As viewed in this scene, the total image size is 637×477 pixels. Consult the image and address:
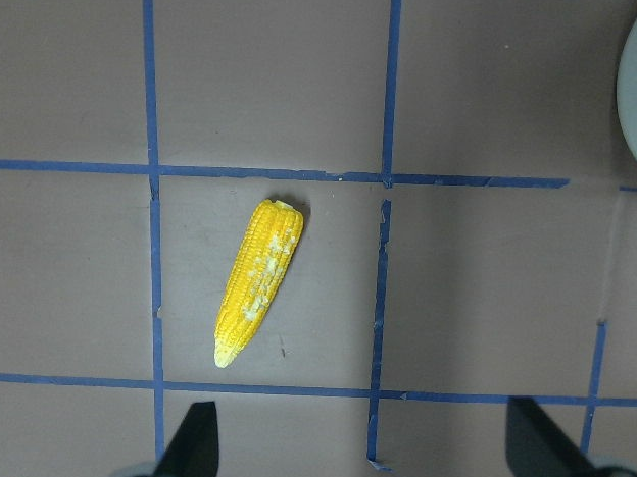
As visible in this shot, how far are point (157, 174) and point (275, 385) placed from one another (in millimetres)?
263

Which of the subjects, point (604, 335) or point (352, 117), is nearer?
point (352, 117)

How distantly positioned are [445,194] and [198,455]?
40.9 cm

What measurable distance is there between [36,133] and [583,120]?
1.785ft

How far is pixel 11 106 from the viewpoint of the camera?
0.479 meters

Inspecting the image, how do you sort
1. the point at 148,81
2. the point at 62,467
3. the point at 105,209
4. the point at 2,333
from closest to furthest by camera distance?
the point at 148,81 → the point at 105,209 → the point at 2,333 → the point at 62,467

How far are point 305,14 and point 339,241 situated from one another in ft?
0.729

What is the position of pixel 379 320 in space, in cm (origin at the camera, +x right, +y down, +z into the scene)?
(6.6, 8.9, 51.8)

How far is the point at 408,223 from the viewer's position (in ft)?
1.617

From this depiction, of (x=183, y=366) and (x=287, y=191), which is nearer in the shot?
(x=287, y=191)

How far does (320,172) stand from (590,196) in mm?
275

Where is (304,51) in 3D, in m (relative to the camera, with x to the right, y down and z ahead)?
(-0.013, -0.179, 0.457)

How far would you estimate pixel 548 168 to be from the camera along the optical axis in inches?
18.68

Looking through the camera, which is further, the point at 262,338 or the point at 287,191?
the point at 262,338

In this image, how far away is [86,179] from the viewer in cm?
49.4

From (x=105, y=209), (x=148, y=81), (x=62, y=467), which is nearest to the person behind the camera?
(x=148, y=81)

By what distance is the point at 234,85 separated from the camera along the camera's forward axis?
0.467 m

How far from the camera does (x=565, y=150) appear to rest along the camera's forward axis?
1.542 feet

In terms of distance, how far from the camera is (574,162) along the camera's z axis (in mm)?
472

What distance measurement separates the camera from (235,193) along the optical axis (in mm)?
493

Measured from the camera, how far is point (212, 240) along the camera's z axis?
506 millimetres

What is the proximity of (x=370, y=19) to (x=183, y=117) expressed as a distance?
204 millimetres

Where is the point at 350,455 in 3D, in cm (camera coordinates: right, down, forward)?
(3.7, 25.2, 55.3)
